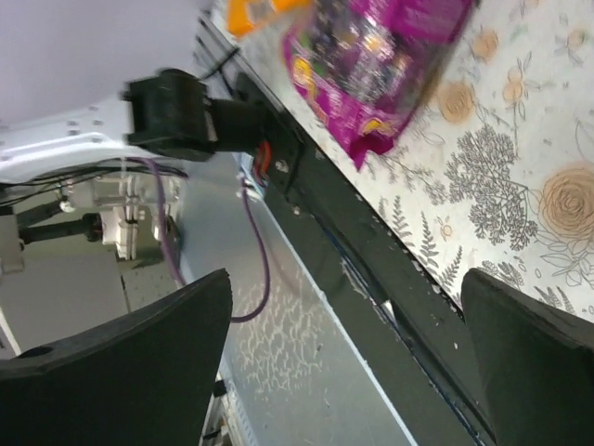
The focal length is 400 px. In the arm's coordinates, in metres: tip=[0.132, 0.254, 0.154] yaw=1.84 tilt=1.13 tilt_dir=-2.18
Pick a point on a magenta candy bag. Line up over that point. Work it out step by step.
Magenta candy bag: at (365, 46)
Where the gripper would land: (547, 242)
Error right in the image ≈ -0.088 m
Error up in the image ≈ 0.122 m
Image right, in the arm's axes = (cos(yaw), sin(yaw)) = (cos(1.84), sin(1.84)) = (-0.266, 0.964)
Image up, in the arm's axes = (-sin(yaw), cos(yaw)) = (-0.964, -0.266)
Move = error right × image right + error up × image up = -0.088 × (-0.266, 0.964) + 0.122 × (-0.964, -0.266) = (-0.094, -0.117) m
New position = tip + move = (0.132, 0.254) + (-0.094, -0.117) = (0.038, 0.137) m
Distance to move = √((-0.094)² + (-0.117)²) = 0.150 m
Lined up before moving (within 0.02 m)? 0.150 ≥ 0.02, so no
